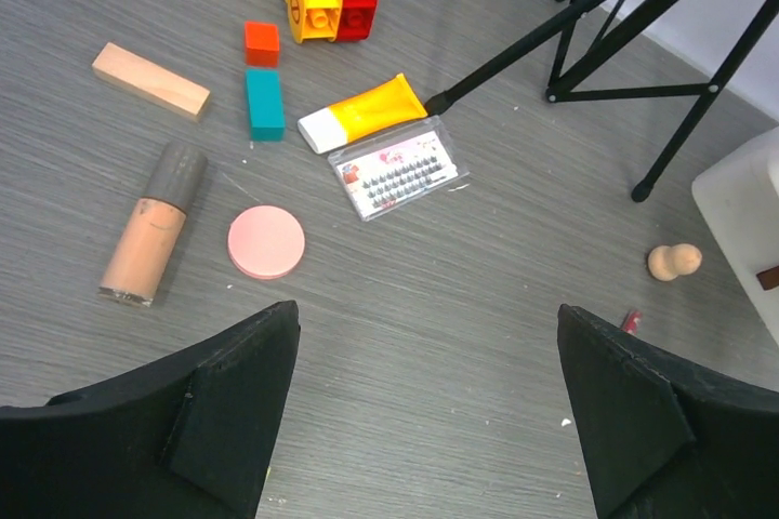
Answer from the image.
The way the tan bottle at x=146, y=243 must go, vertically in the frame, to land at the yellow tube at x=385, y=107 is up.
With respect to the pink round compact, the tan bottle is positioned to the left in the frame.
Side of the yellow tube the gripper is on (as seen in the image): right
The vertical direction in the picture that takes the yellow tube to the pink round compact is down.
